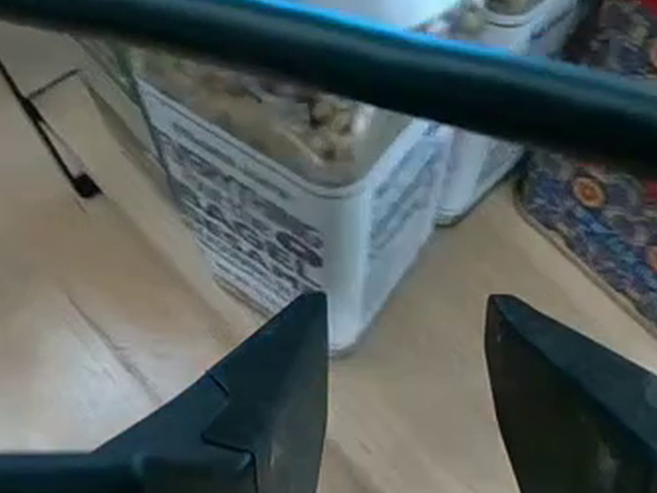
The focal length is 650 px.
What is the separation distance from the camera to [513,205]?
18.4cm

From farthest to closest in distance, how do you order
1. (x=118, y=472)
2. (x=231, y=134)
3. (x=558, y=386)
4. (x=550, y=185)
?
1. (x=550, y=185)
2. (x=231, y=134)
3. (x=558, y=386)
4. (x=118, y=472)

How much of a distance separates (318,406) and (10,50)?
23.4 cm

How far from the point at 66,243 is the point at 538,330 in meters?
0.175

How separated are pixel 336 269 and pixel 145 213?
12.2cm

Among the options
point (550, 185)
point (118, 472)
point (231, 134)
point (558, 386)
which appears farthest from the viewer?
point (550, 185)

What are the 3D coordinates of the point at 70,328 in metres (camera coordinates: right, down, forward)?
(-0.080, 0.026, 0.205)

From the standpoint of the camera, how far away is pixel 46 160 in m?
0.234

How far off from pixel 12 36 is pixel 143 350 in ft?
0.499

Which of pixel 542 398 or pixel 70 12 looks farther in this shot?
pixel 542 398

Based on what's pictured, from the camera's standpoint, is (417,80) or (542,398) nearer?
(417,80)

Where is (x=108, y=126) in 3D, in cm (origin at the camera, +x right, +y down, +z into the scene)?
(-8.0, -4.4, 23.4)

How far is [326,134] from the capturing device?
85 millimetres

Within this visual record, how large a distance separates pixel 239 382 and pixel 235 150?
0.040 m

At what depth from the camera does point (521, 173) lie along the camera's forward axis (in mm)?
185

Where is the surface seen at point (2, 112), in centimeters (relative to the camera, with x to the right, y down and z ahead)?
(-12.4, -5.1, 24.5)

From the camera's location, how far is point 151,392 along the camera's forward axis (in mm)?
195

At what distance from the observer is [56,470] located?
0.117ft

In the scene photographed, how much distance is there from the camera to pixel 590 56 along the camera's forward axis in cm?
12.5

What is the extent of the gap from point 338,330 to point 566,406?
0.079m

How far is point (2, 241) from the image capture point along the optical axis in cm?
21.9

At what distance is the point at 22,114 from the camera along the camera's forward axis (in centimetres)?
24.4

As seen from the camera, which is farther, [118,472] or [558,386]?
[558,386]
